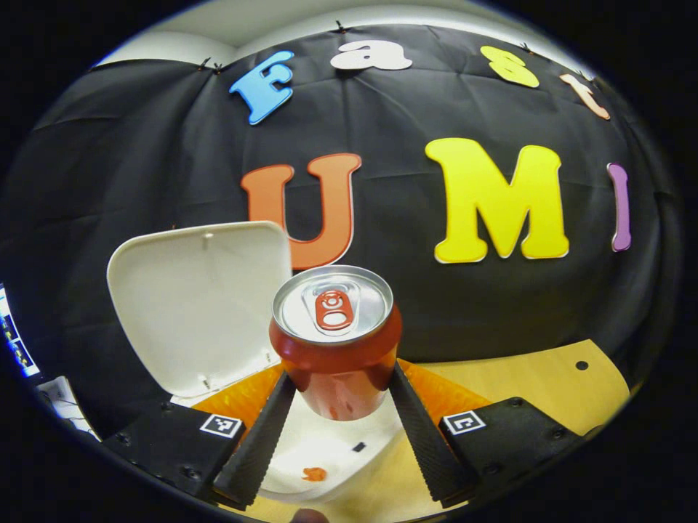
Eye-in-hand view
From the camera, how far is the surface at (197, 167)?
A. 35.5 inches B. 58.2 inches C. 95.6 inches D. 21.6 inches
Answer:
D
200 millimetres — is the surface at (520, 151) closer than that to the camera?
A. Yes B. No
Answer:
B
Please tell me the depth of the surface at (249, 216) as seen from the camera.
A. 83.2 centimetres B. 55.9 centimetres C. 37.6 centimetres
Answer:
B
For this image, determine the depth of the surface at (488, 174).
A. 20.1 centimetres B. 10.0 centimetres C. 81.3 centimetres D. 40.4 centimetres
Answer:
D
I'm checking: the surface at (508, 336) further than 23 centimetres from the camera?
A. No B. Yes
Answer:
B
